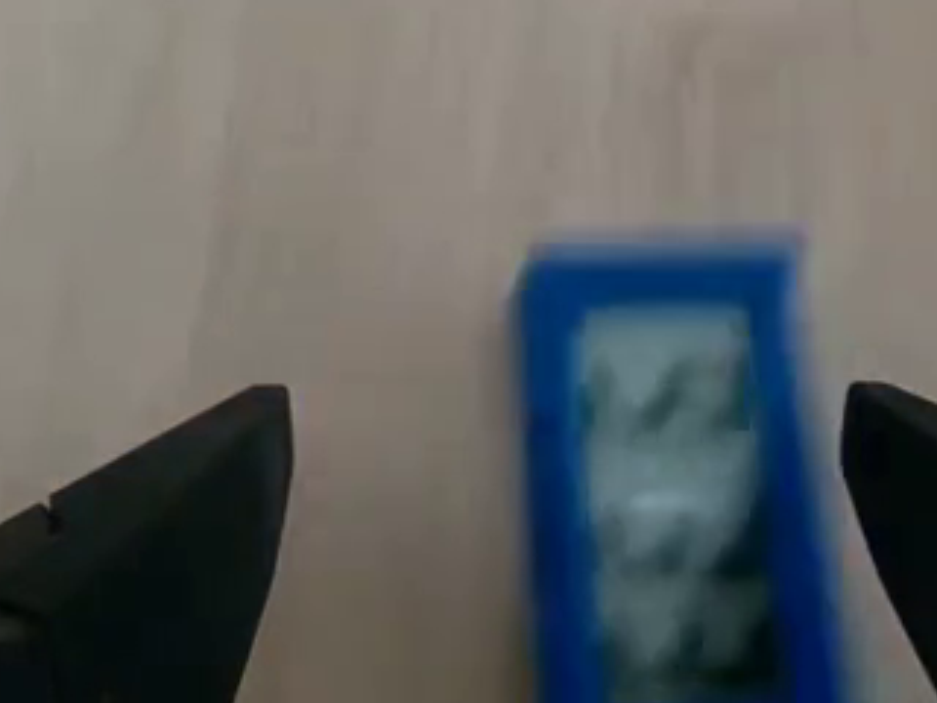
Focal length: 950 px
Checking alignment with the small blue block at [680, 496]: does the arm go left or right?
right
